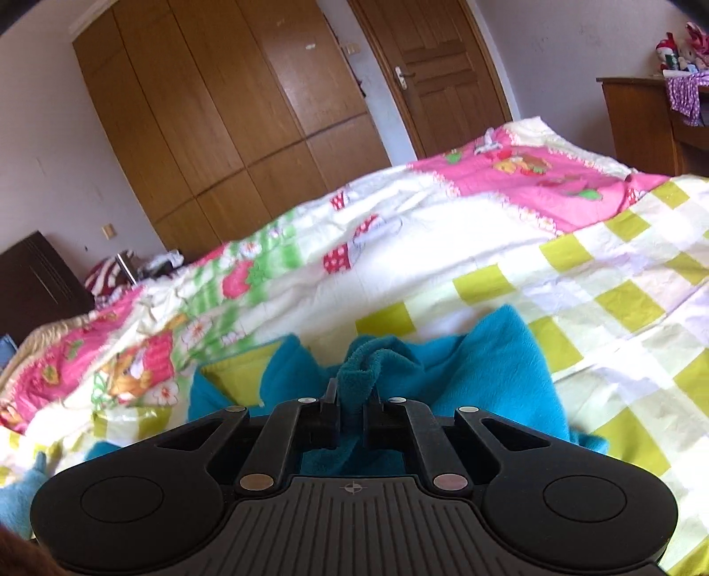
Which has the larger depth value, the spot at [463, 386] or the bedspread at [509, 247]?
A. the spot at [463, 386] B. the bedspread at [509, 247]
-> B.
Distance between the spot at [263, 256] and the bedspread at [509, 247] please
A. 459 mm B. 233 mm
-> A.
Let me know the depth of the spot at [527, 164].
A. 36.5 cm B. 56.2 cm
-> B.
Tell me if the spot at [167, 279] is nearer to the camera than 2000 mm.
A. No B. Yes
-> B.
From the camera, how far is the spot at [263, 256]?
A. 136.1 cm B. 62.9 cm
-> B.
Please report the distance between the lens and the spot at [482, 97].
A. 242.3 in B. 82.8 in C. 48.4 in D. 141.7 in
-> B.
